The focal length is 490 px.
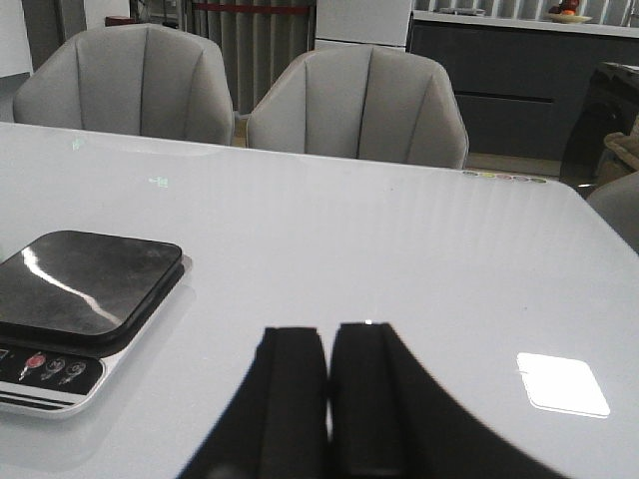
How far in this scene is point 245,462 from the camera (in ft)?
0.258

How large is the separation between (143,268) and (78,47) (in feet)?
3.052

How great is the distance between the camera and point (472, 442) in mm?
78

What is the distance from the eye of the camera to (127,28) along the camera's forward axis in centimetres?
116.6

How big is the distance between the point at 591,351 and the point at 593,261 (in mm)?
186

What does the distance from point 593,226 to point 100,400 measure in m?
0.631

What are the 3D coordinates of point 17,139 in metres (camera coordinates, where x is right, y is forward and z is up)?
(-0.514, 0.852, 0.152)

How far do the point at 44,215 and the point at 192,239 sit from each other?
190 millimetres

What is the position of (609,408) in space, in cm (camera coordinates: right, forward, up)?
(21.7, 36.6, -13.4)

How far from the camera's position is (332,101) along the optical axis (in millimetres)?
1136

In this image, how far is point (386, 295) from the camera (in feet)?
1.582

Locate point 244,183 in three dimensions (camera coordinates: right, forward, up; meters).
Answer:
(-0.108, 0.734, 0.067)

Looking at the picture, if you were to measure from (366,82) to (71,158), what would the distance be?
0.658m

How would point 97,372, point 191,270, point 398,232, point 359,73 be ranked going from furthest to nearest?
point 359,73, point 398,232, point 191,270, point 97,372

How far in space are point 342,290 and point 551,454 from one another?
222mm

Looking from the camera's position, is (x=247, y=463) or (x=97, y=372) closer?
(x=247, y=463)

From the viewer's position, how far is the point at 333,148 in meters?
1.154

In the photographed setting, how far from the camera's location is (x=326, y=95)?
3.716ft

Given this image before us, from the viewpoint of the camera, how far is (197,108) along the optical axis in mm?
1108

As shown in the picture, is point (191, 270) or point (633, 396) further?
point (191, 270)

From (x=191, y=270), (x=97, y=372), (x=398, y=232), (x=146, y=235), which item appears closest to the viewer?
(x=97, y=372)

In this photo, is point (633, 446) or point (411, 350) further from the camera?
point (411, 350)

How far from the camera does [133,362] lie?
372 millimetres
